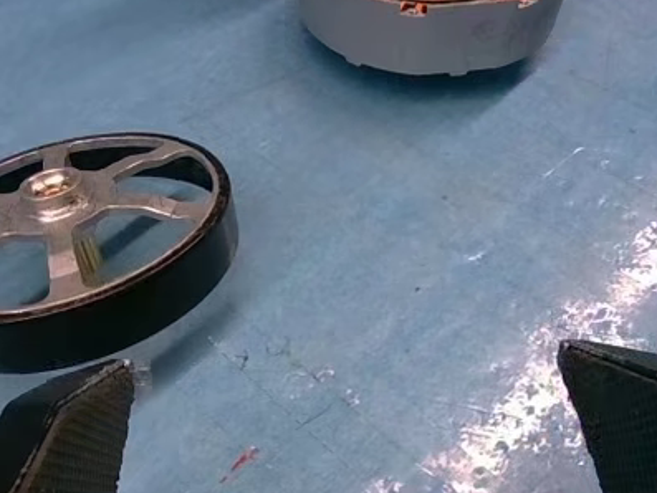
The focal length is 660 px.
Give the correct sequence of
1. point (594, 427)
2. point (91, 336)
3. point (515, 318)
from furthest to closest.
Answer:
point (515, 318), point (91, 336), point (594, 427)

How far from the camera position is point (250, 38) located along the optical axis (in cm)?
24.0

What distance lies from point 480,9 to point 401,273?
88 mm

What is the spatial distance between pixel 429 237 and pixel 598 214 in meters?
0.05

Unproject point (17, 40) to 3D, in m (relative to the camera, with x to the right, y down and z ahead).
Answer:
(-0.116, -0.077, 0.238)

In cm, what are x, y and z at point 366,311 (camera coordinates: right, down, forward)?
(0.9, 1.7, 16.7)

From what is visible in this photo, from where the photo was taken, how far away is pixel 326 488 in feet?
0.45

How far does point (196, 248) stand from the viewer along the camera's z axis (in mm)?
137

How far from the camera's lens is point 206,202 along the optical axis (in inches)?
5.86

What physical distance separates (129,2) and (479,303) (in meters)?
0.18

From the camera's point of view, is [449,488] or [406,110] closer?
[449,488]

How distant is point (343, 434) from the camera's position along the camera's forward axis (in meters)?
0.14

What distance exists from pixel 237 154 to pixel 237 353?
70 millimetres

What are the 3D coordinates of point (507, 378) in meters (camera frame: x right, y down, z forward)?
(0.042, 0.031, 0.156)

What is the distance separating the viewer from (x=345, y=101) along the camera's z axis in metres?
0.22

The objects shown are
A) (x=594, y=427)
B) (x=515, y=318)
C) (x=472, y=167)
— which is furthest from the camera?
(x=472, y=167)

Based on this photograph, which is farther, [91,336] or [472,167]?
[472,167]

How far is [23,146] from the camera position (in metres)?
0.20

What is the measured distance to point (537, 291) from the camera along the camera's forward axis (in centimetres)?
17.3

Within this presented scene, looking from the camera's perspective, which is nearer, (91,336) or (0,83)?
(91,336)

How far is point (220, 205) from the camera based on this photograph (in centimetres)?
14.7

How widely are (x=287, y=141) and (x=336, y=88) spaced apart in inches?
1.23

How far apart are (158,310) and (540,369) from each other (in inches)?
3.59
